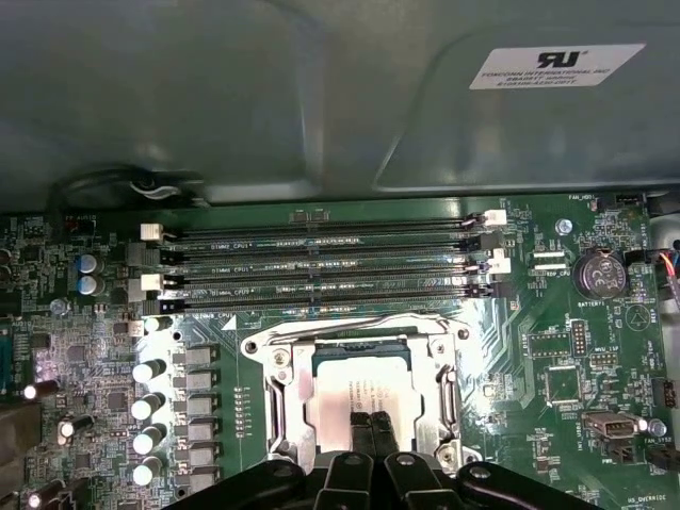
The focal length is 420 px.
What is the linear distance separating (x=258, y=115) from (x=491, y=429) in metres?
0.163

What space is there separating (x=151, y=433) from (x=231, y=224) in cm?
9.4

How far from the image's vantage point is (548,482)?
0.609ft

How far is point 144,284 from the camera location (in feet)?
0.537

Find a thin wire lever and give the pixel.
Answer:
(370, 324)

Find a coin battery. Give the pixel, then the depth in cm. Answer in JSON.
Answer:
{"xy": [598, 276], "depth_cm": 19.0}

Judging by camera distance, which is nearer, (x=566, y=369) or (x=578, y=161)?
(x=578, y=161)

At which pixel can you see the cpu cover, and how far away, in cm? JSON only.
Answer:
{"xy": [285, 385], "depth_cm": 17.8}

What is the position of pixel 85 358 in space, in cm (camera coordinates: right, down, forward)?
(-10.9, 4.4, 17.9)

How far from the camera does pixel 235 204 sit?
0.193m

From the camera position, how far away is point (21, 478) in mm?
172

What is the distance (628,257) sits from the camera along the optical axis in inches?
7.73

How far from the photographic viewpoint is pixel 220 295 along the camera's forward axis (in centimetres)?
18.4

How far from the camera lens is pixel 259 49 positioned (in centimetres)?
8.4

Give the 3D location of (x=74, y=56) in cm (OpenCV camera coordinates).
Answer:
(-5.3, -4.0, 8.4)

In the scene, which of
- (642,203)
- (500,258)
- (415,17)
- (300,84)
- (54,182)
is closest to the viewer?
(415,17)

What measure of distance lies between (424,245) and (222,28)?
13.3 cm

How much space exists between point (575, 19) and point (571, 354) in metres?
0.160

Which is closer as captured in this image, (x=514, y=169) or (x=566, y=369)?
(x=514, y=169)

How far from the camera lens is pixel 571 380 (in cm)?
19.1
